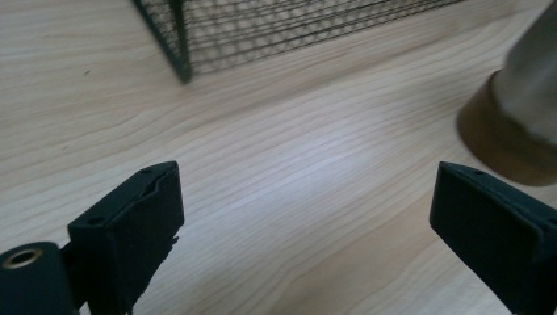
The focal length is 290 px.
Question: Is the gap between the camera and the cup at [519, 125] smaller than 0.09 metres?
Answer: no

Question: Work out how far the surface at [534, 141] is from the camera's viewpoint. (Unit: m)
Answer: That's 0.144 metres.

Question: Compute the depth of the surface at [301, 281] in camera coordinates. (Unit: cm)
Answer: 12.3 centimetres from the camera.

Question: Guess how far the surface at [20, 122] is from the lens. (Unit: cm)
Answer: Approximately 15.1 centimetres.

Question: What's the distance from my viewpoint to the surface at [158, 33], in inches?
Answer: Roughly 8.1 inches from the viewpoint.

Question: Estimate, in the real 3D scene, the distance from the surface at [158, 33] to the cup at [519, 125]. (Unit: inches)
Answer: Roughly 9.1 inches.

